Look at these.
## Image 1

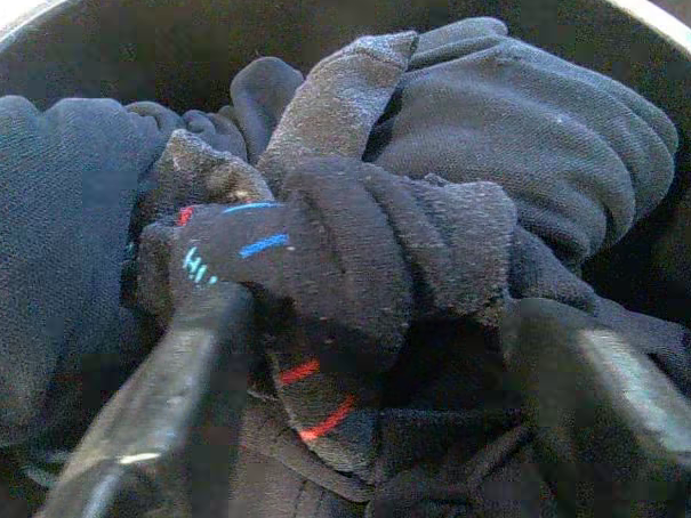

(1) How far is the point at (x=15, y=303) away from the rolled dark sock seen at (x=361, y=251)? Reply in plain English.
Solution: Straight-line distance, the point at (x=15, y=303) to the rolled dark sock seen at (x=361, y=251): 71 millimeters.
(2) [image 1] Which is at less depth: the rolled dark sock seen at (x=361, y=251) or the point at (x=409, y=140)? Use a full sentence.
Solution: Between the rolled dark sock seen at (x=361, y=251) and the point at (x=409, y=140), the one more in the foreground is the rolled dark sock seen at (x=361, y=251).
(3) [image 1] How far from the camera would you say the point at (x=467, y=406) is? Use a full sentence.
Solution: Seen from the camera, the point at (x=467, y=406) lies at a depth of 108 millimeters.
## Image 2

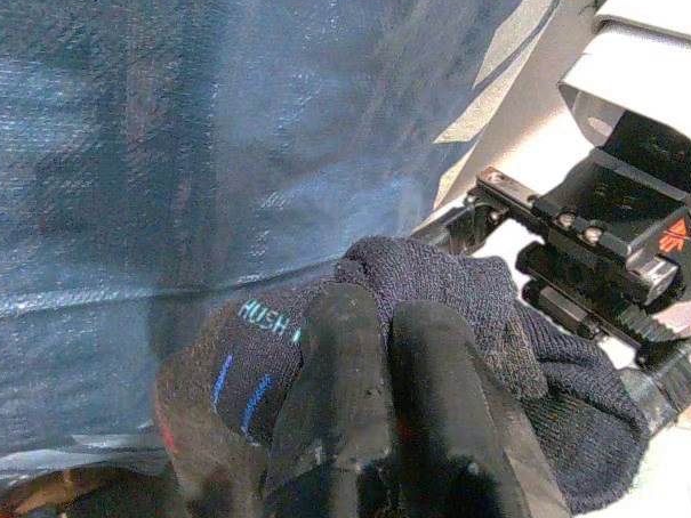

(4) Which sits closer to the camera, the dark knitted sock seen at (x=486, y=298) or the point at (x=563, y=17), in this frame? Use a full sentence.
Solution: Looking at the dark knitted sock seen at (x=486, y=298) and the point at (x=563, y=17), the camera sits closer to the dark knitted sock seen at (x=486, y=298).
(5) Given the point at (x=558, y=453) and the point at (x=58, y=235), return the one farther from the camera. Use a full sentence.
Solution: Of the point at (x=558, y=453) and the point at (x=58, y=235), the camera is farther from the point at (x=58, y=235).
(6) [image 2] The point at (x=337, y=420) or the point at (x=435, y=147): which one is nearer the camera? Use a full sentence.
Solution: Of the point at (x=337, y=420) and the point at (x=435, y=147), the lower depth value goes to the point at (x=337, y=420).
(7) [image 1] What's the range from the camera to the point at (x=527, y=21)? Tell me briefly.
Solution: The point at (x=527, y=21) sits 185 millimeters from the camera.
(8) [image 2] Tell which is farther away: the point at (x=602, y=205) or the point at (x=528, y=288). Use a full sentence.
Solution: Between the point at (x=602, y=205) and the point at (x=528, y=288), the more distant from the lens is the point at (x=528, y=288).
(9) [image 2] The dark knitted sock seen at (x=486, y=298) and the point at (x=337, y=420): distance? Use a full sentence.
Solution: From the dark knitted sock seen at (x=486, y=298) to the point at (x=337, y=420) it is 66 millimeters.
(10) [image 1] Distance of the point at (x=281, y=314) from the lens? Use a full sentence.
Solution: From the lens, the point at (x=281, y=314) is about 99 millimeters away.
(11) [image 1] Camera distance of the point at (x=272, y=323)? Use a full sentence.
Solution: The camera is separated from the point at (x=272, y=323) by 101 millimeters.
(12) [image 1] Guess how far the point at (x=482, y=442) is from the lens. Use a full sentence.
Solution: Looking through the camera, the point at (x=482, y=442) is about 104 millimeters away.
